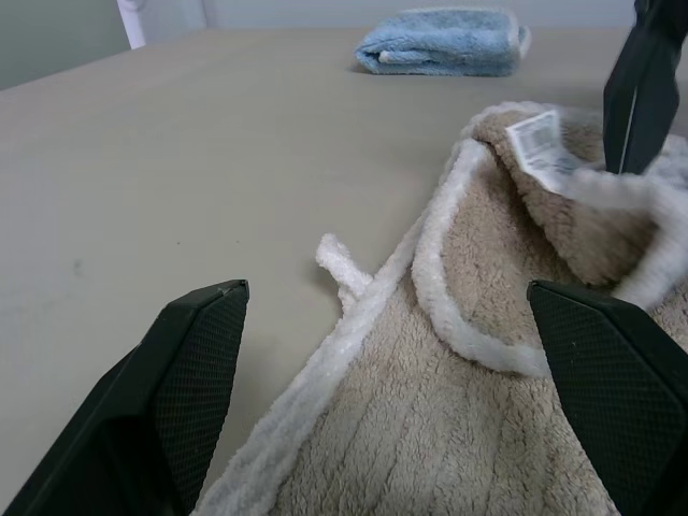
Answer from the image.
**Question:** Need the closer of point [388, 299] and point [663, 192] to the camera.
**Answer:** point [663, 192]

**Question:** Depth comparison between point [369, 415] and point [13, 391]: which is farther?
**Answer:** point [13, 391]

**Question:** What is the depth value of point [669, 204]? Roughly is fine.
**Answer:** 125 millimetres

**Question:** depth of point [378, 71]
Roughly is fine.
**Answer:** 451 millimetres

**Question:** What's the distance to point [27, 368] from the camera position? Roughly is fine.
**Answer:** 160 millimetres

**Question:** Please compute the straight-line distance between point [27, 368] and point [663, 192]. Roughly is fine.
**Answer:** 228 millimetres

